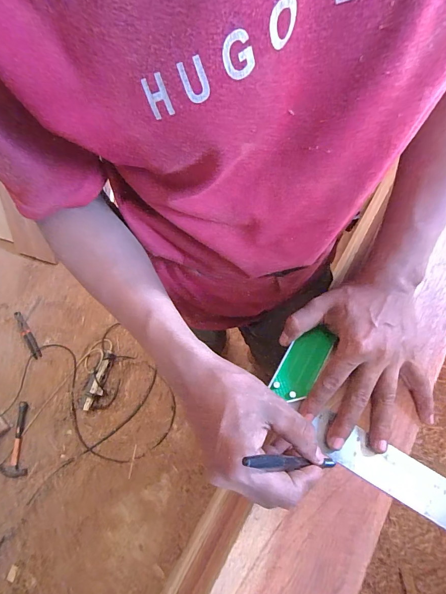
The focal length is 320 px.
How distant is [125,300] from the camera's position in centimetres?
27.4

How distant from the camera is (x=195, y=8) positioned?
13.7 cm

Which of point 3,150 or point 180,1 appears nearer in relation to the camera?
point 180,1

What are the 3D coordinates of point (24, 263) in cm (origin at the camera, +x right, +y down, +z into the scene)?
(-98.5, -15.7, 152.8)

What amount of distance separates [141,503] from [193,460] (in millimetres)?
240

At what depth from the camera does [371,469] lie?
298mm

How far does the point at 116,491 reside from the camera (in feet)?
3.57

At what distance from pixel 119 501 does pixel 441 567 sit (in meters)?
0.95

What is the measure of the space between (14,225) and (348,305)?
1579 mm

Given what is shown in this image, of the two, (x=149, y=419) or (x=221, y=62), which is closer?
(x=221, y=62)

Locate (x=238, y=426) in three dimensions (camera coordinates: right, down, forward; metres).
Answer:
(0.010, 0.092, 0.217)

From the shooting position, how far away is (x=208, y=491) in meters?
1.07

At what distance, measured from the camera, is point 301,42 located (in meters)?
0.17

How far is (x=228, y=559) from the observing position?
26.1 cm

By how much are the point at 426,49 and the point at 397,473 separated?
32.4cm

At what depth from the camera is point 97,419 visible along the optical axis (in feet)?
3.96

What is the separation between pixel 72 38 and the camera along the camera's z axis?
6.19 inches

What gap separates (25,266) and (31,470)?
92.4cm

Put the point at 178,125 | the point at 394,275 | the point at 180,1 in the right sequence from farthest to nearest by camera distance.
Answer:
the point at 394,275 → the point at 178,125 → the point at 180,1

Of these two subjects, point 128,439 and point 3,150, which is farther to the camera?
point 128,439

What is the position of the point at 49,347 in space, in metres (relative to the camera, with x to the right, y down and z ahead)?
(-0.748, 0.221, 1.311)

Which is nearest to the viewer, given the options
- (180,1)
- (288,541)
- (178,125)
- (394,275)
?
(180,1)

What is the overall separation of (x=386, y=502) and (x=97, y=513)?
44.39 inches
